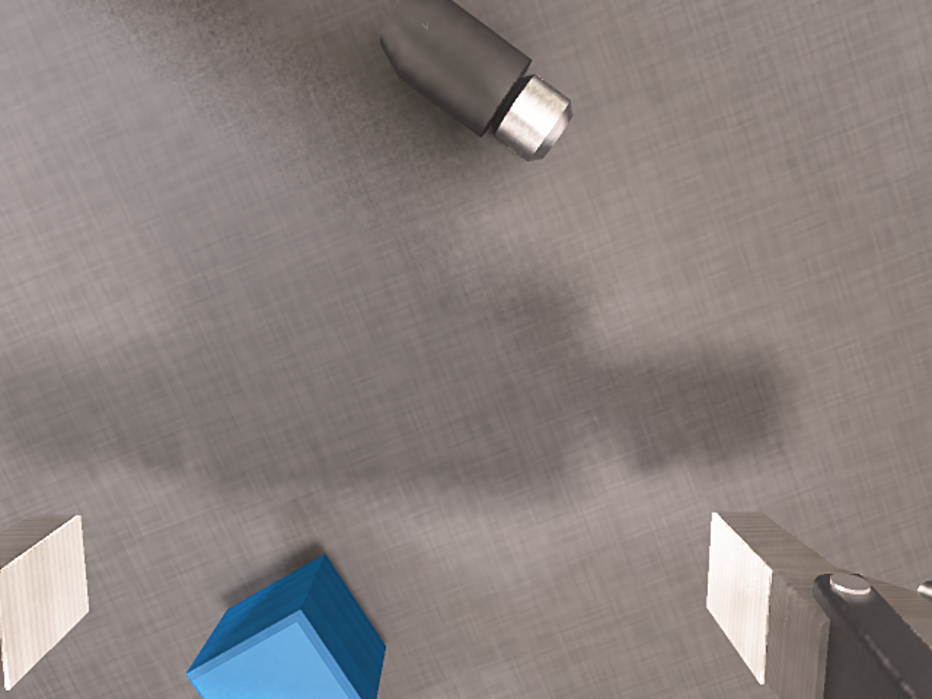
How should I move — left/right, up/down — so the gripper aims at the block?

2.5 cm left and 2.9 cm down, then it's aligned.

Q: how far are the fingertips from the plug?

I estimate 9.6 cm.

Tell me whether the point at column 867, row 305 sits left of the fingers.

nope

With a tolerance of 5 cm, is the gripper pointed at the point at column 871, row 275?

nope

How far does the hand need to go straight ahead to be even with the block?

2.3 cm from the fingertips.

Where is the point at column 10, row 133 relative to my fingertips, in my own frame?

Approximately 9.3 cm left, 8.0 cm up and 5.3 cm forward.

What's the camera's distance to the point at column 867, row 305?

16.5 cm, roughly.

